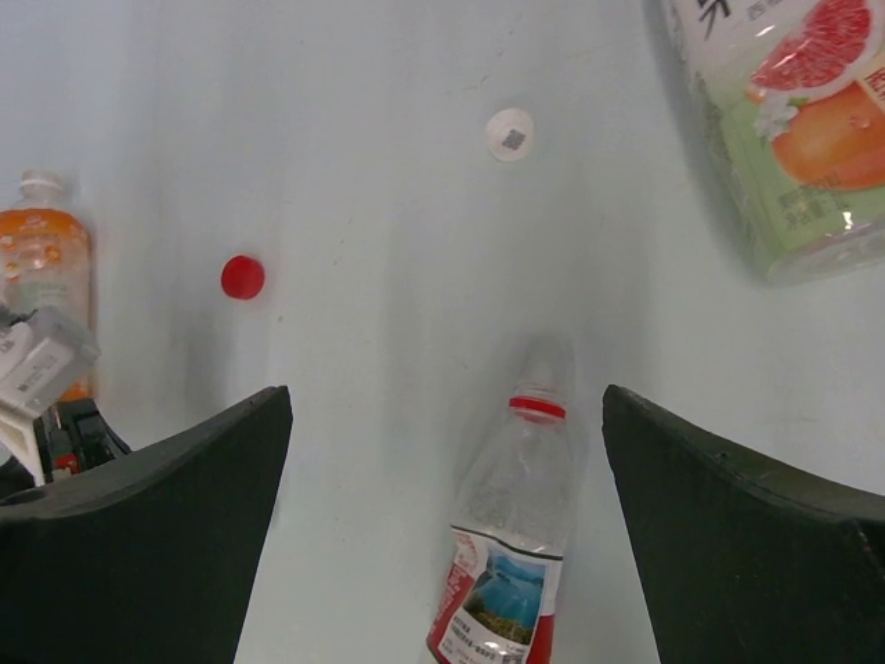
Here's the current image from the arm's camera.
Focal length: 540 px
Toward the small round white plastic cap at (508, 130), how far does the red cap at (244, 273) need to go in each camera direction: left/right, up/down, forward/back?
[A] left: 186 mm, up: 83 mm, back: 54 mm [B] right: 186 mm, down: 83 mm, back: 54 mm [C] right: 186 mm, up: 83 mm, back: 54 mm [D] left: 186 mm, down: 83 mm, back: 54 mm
[C] right: 186 mm, up: 83 mm, back: 54 mm
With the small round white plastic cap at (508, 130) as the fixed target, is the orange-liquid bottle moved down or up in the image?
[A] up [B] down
[A] up
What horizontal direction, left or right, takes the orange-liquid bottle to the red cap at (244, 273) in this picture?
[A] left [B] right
[B] right
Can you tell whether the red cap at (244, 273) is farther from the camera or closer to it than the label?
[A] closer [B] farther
[B] farther
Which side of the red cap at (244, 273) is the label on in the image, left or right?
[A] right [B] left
[A] right
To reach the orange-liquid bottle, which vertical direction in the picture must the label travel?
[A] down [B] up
[B] up
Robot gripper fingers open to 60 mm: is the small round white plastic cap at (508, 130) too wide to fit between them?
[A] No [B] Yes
[A] No
